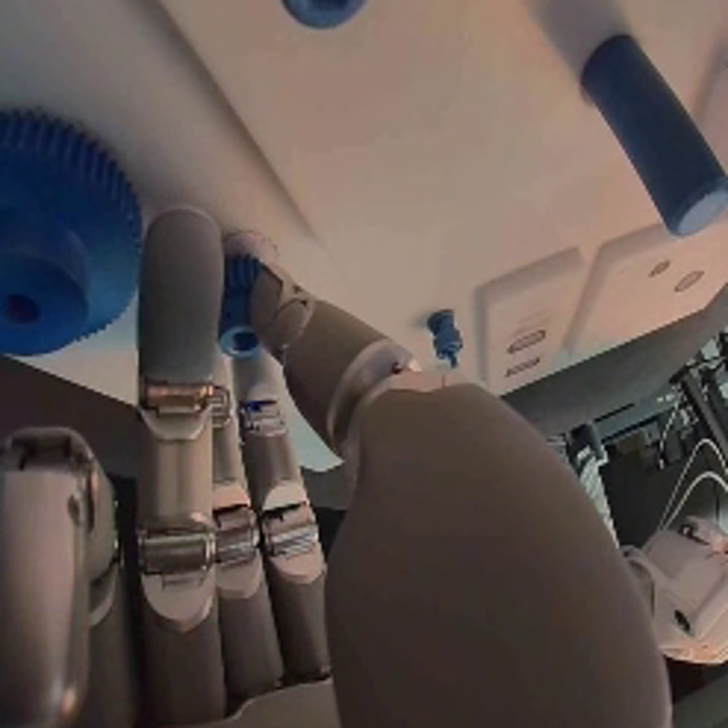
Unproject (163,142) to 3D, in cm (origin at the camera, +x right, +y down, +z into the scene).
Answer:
(-4.5, -4.3, 8.1)

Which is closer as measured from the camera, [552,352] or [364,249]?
[364,249]

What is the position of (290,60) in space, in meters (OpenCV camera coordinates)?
(-0.013, -0.045, 0.066)

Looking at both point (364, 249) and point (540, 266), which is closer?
point (364, 249)

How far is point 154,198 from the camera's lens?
9.2 cm

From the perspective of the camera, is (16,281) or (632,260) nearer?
(16,281)

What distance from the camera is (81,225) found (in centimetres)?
7.5

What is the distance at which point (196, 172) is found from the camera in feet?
0.299

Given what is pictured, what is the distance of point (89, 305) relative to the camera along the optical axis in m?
0.090

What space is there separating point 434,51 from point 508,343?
0.168 m

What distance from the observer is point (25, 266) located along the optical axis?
0.065 meters

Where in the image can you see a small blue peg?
[243,293]

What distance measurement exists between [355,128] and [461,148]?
0.029 metres

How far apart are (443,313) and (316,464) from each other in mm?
187

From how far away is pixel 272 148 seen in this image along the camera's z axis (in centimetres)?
8.1

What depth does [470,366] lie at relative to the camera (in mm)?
252

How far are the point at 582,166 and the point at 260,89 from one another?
9.4 cm

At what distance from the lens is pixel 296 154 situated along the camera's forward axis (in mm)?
84
